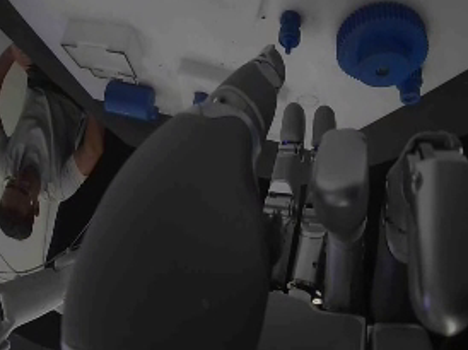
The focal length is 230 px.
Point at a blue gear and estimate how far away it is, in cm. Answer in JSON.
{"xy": [380, 43], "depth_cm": 11.1}
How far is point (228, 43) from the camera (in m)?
0.169
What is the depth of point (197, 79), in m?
0.202
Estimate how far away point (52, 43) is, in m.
0.192
